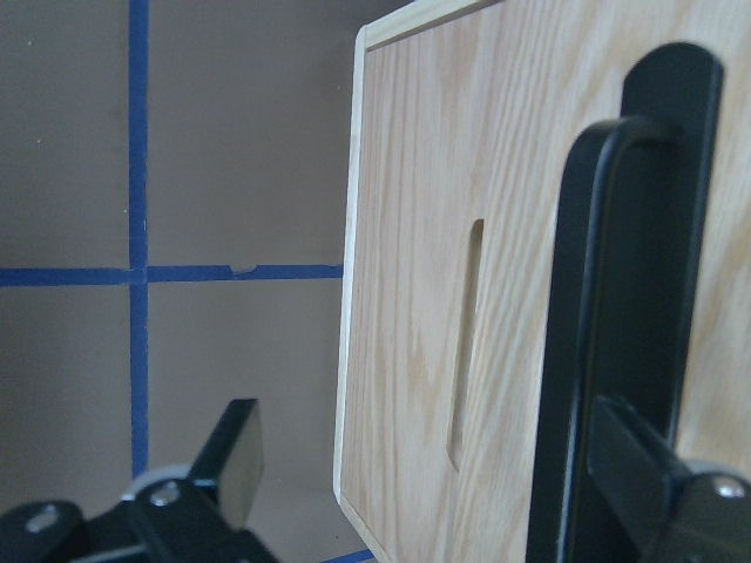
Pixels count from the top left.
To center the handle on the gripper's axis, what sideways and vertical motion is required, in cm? right 4.6; up 3.8
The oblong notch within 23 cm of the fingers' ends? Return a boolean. true
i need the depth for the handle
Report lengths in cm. 14.0
